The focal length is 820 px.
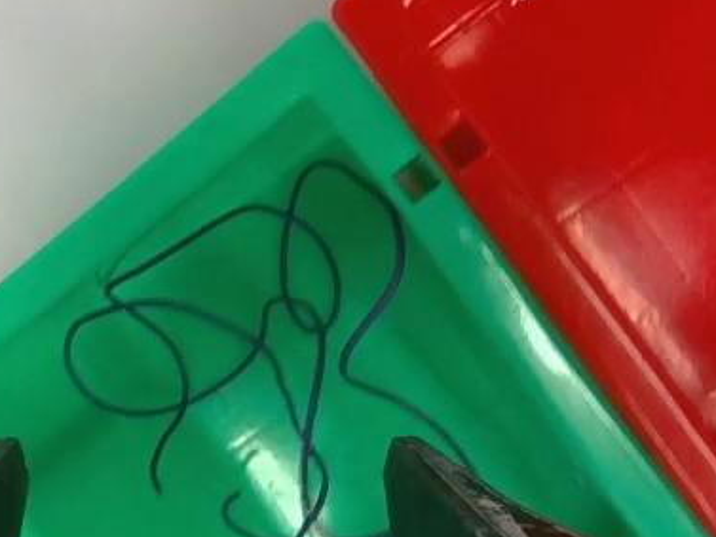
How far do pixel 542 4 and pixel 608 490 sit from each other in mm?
125

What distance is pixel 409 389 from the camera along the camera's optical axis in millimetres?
230

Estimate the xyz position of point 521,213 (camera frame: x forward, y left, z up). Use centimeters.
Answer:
(15.2, -2.8, 0.9)

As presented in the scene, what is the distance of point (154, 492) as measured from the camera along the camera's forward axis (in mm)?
209

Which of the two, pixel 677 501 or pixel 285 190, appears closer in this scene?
pixel 677 501

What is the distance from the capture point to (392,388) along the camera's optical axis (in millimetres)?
230

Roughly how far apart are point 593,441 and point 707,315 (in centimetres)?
9.0

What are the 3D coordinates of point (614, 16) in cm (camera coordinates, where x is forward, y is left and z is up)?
(22.3, -6.2, 6.2)

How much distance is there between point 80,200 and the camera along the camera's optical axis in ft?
0.761

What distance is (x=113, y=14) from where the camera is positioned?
22.7cm

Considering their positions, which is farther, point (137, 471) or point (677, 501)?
point (137, 471)

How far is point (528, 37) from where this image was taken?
22.3cm

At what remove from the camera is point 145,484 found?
0.208 m

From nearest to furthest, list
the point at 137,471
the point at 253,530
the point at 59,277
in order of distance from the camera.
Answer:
the point at 59,277, the point at 137,471, the point at 253,530

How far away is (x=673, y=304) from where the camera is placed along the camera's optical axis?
0.229 m

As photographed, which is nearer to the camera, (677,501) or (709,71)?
(677,501)

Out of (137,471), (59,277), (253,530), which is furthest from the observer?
(253,530)

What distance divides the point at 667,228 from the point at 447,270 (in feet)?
0.319

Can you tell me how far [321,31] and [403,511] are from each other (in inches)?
3.29

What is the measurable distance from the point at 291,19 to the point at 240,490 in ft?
0.430

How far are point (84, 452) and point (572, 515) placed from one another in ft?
0.438

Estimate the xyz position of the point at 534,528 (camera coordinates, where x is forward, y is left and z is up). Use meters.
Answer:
(0.100, -0.021, -0.031)

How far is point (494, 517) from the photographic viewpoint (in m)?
0.102
